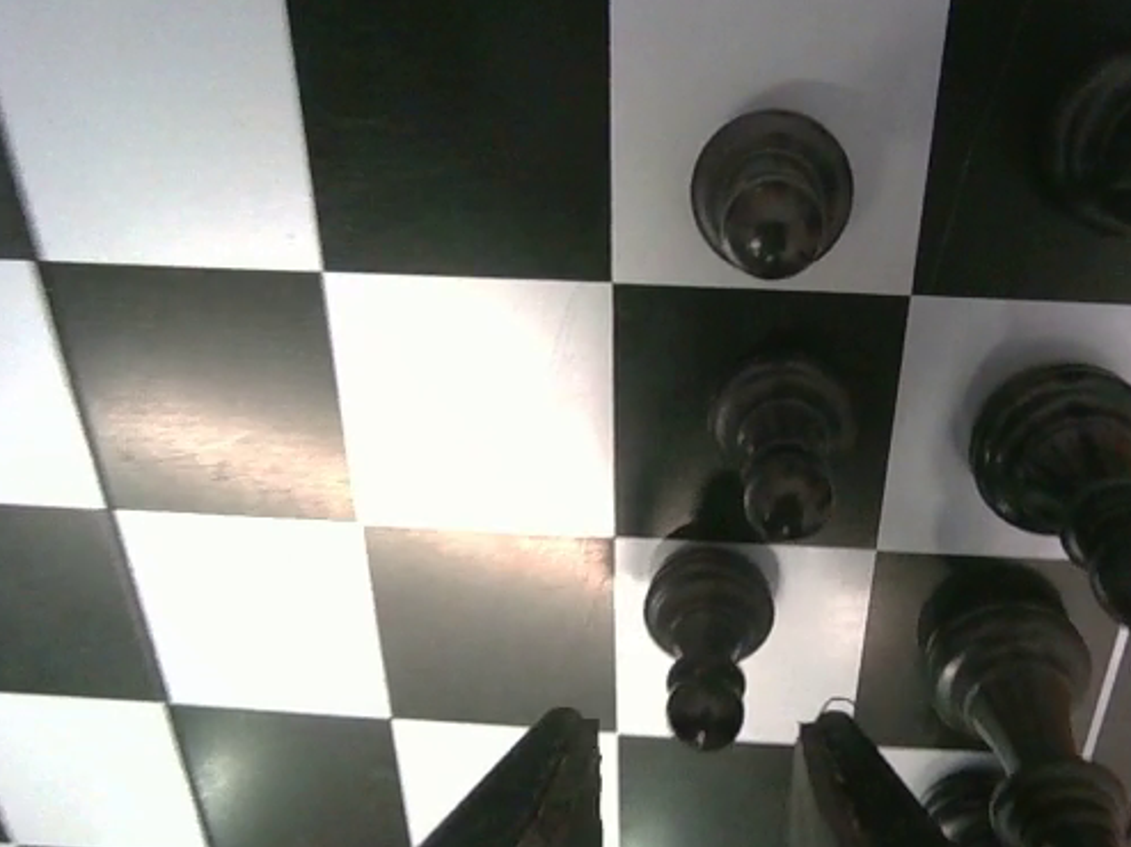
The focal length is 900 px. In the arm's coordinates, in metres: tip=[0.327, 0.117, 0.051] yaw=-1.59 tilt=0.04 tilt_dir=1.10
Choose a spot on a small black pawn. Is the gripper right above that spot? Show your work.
Small black pawn: pixel (710, 605)
Where the gripper would land: (706, 732)
Error right in the image ≈ 0.000 m
Error up in the image ≈ 0.010 m
Image right, in the arm's axes = (cos(yaw), sin(yaw)) = (cos(-1.59), sin(-1.59)) = (-0.019, -1.000)
Image up, in the arm's axes = (-sin(yaw), cos(yaw)) = (1.000, -0.019)
Move = error right · image right + error up · image up = 0.000 · (-0.019, -1.000) + 0.010 · (1.000, -0.019) = (0.010, 0.000) m
Target = tip + move = (0.327, 0.117) + (0.010, 0.000) = (0.337, 0.117) m
Distance to move = √(0.010² + 0.000²) = 0.010 m
Lined up (within 0.02 m)? 0.010 < 0.02, so yes
